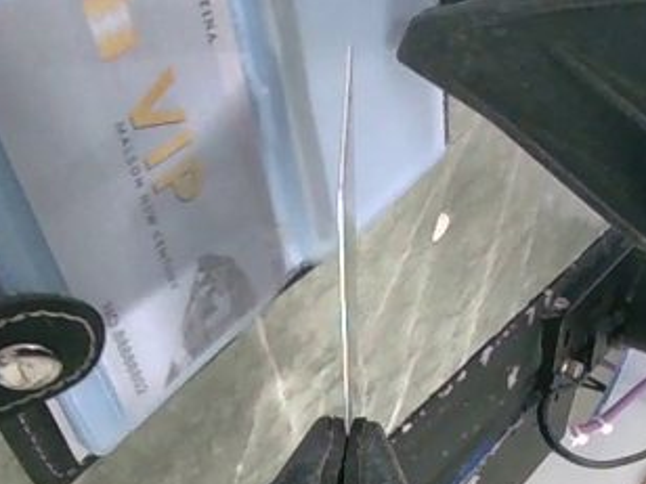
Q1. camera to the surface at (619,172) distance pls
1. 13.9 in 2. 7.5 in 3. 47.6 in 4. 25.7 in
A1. 2

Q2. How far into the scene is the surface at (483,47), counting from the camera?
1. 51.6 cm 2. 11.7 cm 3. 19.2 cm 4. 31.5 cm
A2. 3

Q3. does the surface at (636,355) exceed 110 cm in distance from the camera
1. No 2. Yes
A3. 1

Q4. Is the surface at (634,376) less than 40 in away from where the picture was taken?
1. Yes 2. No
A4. 1

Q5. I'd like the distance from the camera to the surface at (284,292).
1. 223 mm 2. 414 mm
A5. 1

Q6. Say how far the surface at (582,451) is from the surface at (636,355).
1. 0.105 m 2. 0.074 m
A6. 2

